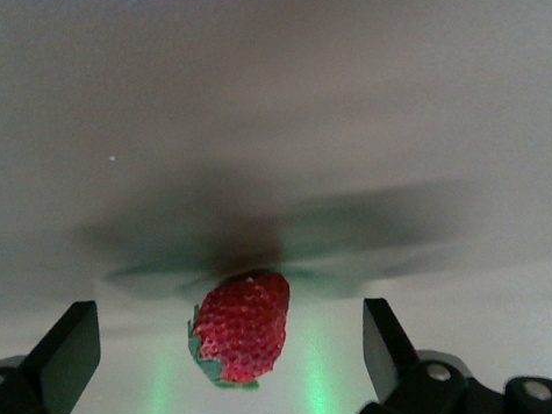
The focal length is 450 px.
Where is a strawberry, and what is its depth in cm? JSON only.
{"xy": [238, 327], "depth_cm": 13.4}
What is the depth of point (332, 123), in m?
0.099
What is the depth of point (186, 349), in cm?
19.7
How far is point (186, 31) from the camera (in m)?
0.082
